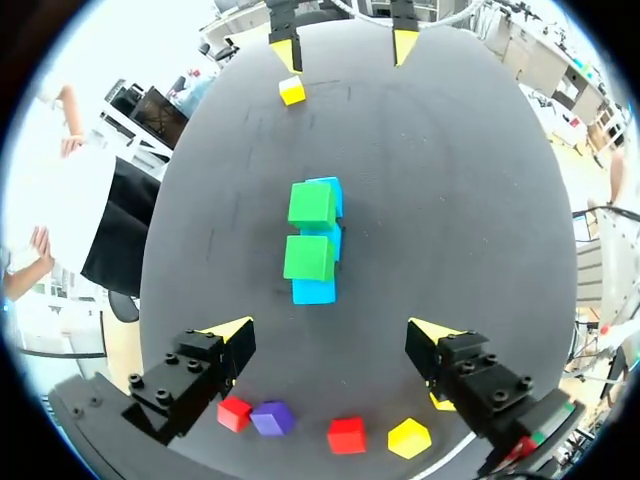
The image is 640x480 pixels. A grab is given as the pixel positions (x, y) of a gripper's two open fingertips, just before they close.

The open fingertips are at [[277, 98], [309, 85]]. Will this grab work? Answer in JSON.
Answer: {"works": true}

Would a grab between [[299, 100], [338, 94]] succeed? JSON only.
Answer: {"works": false, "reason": "finger_hits_object"}

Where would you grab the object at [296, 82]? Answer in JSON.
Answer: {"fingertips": [[278, 100], [310, 89]]}

